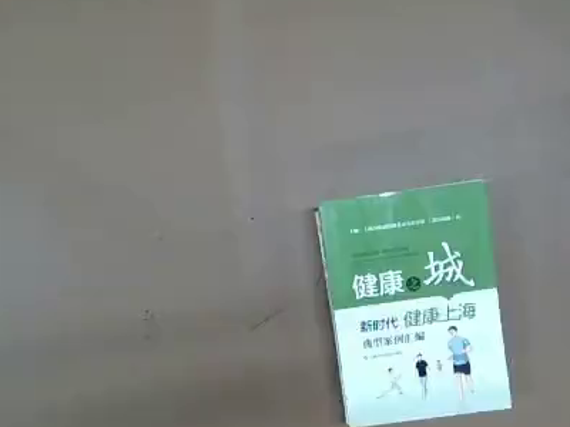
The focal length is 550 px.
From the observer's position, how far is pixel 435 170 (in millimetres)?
604

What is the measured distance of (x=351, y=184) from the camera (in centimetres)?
61.0

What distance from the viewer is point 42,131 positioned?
0.638m

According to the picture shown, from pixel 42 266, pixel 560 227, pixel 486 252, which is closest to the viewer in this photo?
pixel 486 252

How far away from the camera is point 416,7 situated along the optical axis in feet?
2.021

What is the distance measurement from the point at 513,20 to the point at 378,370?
1.348ft

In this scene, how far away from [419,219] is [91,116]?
373mm

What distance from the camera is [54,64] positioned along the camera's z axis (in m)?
0.641

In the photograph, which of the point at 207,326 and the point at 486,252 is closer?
the point at 486,252

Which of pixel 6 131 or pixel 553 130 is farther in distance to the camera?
pixel 6 131

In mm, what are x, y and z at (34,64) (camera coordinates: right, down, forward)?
(-270, -160, 642)

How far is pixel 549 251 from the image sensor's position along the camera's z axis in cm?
59.1

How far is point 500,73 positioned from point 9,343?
62.2cm

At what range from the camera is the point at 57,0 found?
644 millimetres

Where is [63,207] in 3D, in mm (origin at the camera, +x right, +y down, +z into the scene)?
(-242, -5, 632)

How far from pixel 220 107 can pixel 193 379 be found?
0.302m

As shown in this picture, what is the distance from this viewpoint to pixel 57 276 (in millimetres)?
629

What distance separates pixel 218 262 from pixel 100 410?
21.3cm

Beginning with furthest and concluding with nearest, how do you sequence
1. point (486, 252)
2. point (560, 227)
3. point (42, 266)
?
point (42, 266)
point (560, 227)
point (486, 252)

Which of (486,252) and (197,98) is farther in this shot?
(197,98)

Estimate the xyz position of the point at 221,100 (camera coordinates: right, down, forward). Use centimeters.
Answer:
(-6.8, -12.2, 62.6)

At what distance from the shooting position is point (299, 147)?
61.7 cm

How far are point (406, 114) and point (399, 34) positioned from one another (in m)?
0.088
